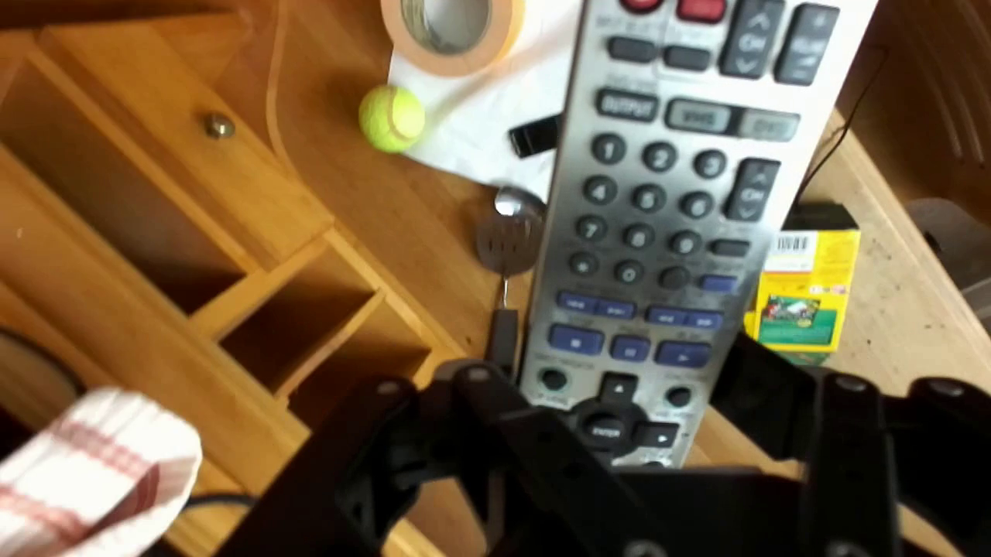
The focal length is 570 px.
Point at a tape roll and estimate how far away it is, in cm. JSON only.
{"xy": [452, 35], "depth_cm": 51.9}
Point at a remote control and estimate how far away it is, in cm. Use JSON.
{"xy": [707, 76], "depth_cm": 10.6}
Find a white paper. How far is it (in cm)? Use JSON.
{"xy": [476, 105], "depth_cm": 54.0}
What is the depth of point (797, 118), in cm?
10.8
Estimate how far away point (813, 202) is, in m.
0.514
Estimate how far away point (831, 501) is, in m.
0.078
